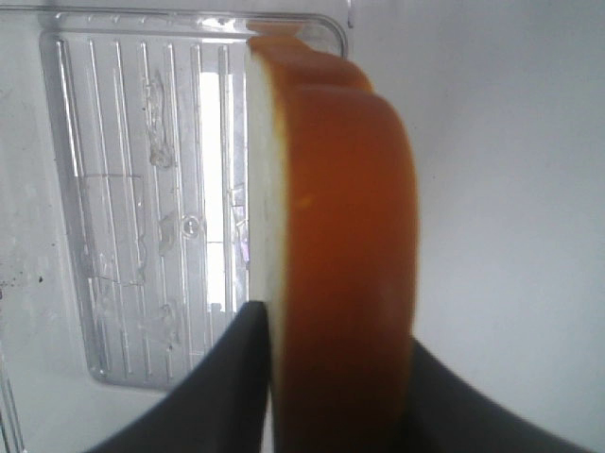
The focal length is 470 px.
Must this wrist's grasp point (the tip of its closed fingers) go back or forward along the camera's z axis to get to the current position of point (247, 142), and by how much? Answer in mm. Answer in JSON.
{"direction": "forward", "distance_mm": 75}

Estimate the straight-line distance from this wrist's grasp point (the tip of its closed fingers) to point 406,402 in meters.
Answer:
0.051

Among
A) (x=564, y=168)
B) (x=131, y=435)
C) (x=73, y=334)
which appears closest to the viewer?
(x=131, y=435)

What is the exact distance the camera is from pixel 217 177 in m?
0.202

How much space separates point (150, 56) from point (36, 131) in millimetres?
64

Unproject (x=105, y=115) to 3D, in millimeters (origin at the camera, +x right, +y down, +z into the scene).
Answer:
(-82, -39, 199)

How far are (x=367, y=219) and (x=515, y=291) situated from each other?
163mm

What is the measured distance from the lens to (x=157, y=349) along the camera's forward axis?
0.236 metres

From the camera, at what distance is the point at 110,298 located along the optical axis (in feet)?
0.751

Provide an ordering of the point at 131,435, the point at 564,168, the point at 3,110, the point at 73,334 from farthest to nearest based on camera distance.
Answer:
the point at 73,334 > the point at 3,110 > the point at 564,168 > the point at 131,435

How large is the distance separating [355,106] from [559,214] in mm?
153

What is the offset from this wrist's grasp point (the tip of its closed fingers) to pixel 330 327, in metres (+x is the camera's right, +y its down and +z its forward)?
(0.004, -0.014, -0.053)

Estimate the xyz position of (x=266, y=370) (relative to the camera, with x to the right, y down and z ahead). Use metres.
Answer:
(-0.008, 0.036, 0.105)

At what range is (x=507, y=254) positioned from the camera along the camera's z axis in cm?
19.9

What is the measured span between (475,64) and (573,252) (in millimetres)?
88

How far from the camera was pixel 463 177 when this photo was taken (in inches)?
7.49

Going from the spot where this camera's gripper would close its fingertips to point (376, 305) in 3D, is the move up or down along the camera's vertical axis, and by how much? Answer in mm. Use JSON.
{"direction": "up", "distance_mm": 17}

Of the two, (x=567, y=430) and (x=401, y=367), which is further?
(x=567, y=430)

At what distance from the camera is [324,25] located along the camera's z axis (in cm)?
17.7

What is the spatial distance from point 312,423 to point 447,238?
144 mm

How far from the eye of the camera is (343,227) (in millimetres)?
67

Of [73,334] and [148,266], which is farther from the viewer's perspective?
[73,334]

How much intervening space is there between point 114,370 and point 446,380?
0.212m

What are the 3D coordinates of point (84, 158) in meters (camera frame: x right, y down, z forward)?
(-0.095, -0.022, 0.207)

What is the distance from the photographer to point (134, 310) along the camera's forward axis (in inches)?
9.04

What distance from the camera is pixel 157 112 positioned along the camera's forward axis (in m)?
0.196
